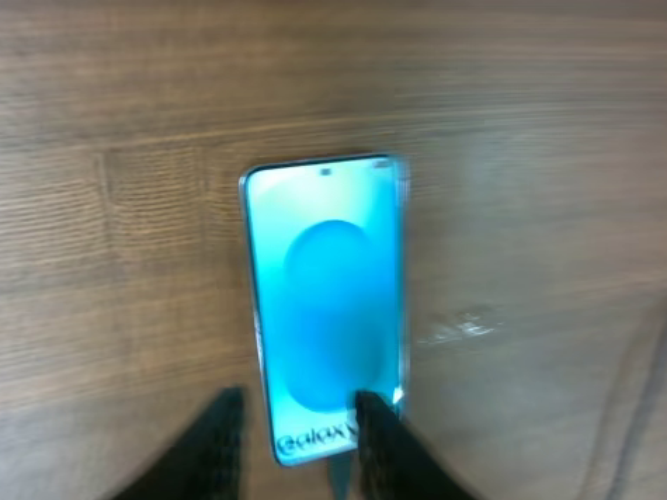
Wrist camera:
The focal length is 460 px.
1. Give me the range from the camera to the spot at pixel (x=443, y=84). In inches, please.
The spot at pixel (x=443, y=84) sits about 8.1 in away.
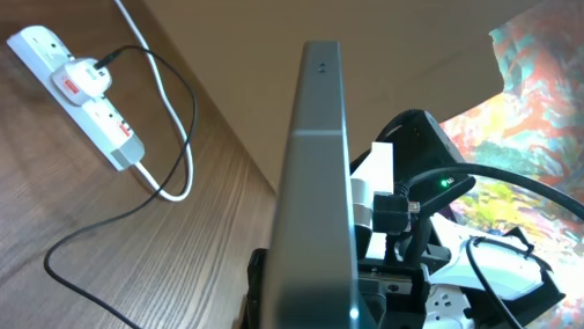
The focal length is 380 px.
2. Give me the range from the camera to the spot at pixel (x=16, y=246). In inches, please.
The spot at pixel (x=16, y=246) sits about 15.0 in away.
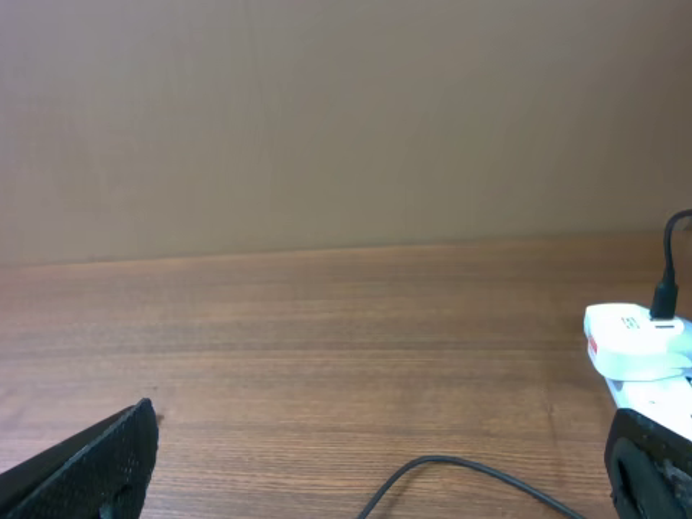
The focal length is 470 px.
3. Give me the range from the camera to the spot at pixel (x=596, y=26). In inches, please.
The spot at pixel (x=596, y=26) sits about 19.4 in away.
